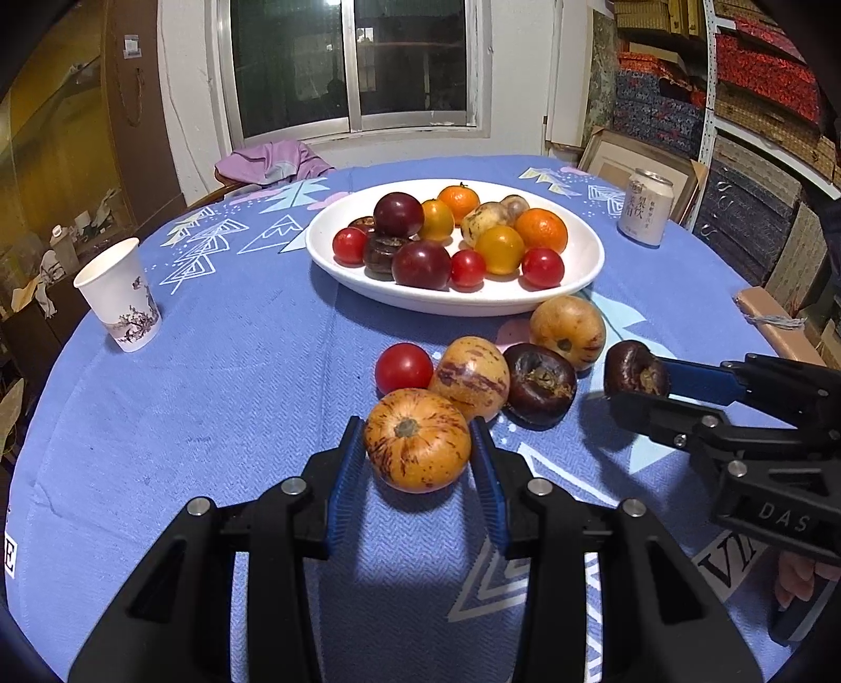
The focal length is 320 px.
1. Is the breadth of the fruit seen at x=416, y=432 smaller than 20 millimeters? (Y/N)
N
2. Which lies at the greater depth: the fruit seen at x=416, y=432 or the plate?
The farther one is the plate.
